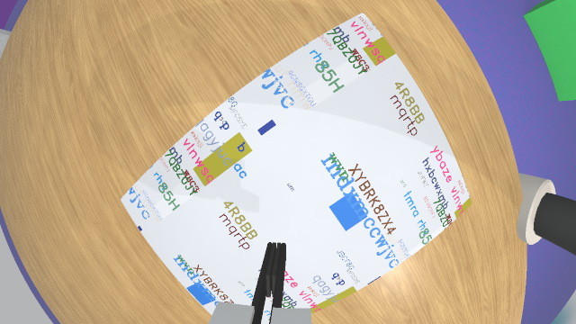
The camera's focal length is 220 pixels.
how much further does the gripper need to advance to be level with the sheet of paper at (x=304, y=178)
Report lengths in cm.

5.5 centimeters

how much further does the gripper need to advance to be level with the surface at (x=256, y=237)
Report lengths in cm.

5.5 centimeters

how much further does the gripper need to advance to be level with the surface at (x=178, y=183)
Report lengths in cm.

5.7 centimeters

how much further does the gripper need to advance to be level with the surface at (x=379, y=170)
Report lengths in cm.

5.4 centimeters

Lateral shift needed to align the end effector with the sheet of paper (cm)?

right by 1.7 centimeters

